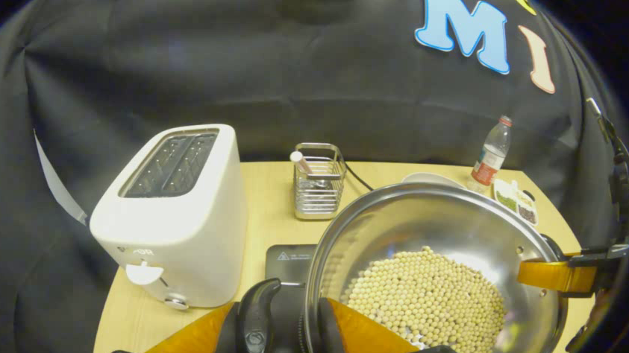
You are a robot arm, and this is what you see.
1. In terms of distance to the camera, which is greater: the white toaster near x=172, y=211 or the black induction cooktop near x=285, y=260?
Given the white toaster near x=172, y=211 and the black induction cooktop near x=285, y=260, the farther one from the lens is the black induction cooktop.
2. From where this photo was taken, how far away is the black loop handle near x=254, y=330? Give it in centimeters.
The distance from the camera to the black loop handle near x=254, y=330 is 9.5cm.
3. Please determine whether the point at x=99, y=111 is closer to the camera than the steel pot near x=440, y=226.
No.
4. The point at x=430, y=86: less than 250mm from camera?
No.
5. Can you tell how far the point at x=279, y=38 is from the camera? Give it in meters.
The point at x=279, y=38 lies at roughly 0.382m from the camera.
